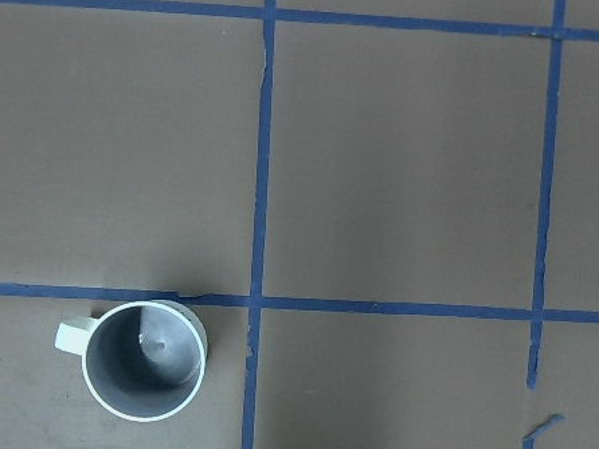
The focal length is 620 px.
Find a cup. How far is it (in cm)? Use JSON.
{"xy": [141, 352], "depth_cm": 52.1}
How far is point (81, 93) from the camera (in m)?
0.511
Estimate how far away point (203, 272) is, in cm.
52.0
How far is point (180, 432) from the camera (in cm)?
52.4
